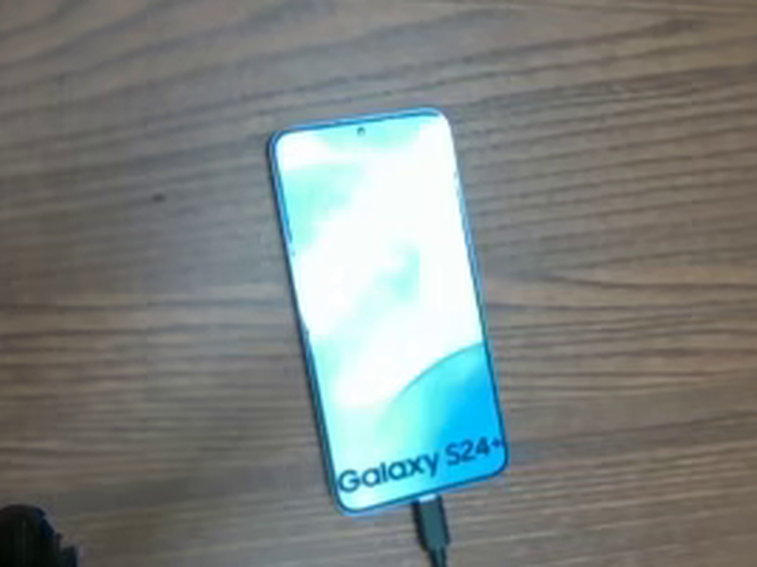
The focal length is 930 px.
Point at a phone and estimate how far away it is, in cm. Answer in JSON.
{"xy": [361, 171], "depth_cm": 37.9}
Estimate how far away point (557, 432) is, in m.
0.410
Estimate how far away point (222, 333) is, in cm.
36.5
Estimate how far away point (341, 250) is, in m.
0.375
